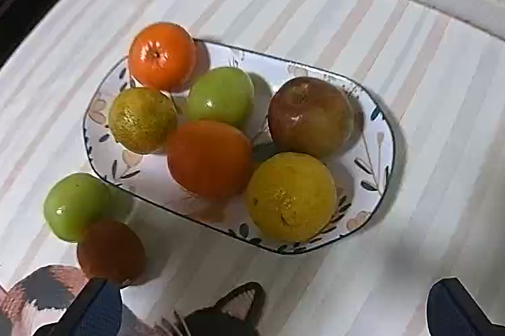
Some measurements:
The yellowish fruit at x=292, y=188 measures 0.061m across.
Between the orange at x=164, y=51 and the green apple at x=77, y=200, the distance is 0.145m.
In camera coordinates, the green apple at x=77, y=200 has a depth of 0.310m.
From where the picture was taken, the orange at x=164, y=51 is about 0.342m away.
